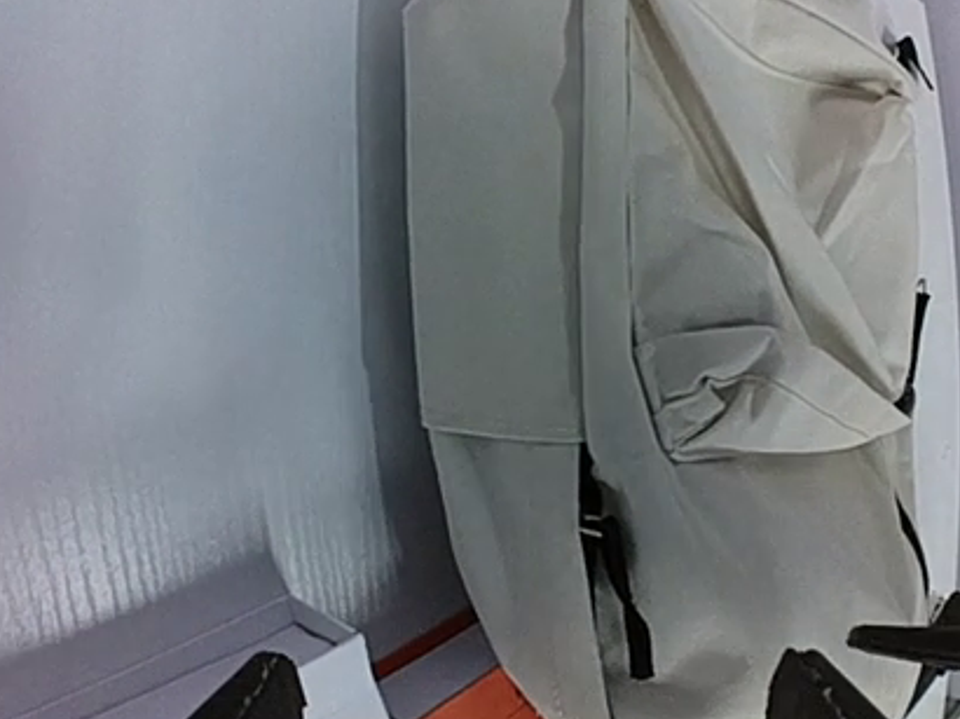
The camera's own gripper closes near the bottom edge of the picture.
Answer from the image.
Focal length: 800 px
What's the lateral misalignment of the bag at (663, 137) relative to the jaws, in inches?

1.5 in right

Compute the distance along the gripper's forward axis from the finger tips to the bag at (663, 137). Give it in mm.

201 mm

